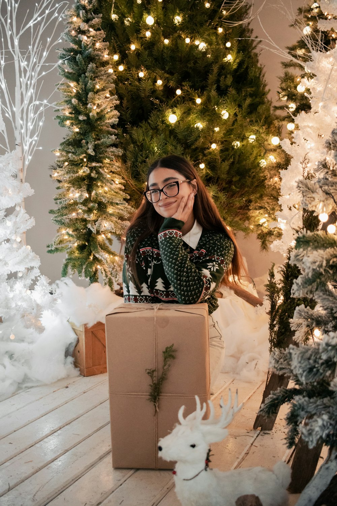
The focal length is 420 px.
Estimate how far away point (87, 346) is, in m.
2.572
